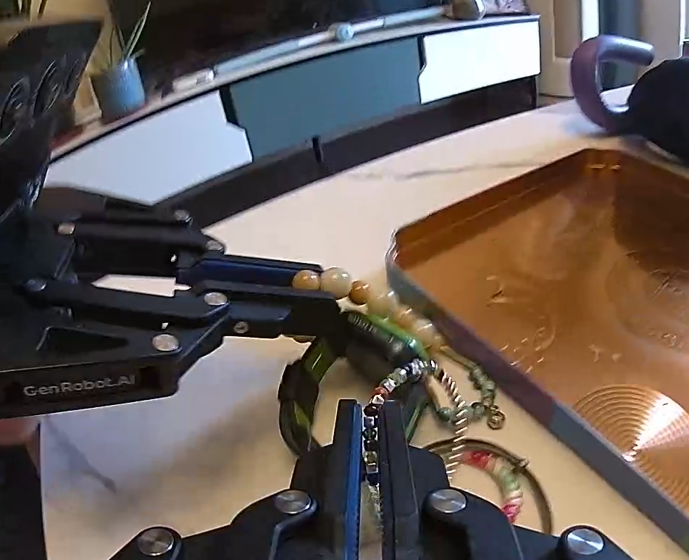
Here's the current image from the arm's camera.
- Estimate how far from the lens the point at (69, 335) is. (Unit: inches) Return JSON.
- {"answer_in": 4.3}
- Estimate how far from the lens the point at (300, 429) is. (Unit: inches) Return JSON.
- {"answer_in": 6.6}
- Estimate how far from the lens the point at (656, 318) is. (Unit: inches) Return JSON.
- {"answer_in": 7.7}
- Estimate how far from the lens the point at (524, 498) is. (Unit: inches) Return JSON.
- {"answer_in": 5.7}
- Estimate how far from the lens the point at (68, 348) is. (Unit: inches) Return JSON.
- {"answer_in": 4.2}
